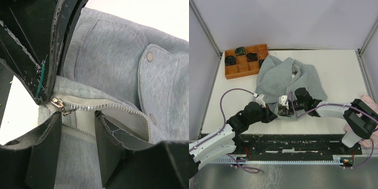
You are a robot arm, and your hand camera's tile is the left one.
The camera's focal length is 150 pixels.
distance left right from fingers to the zipper slider seen at (57,102)? -> Left 1.8 cm
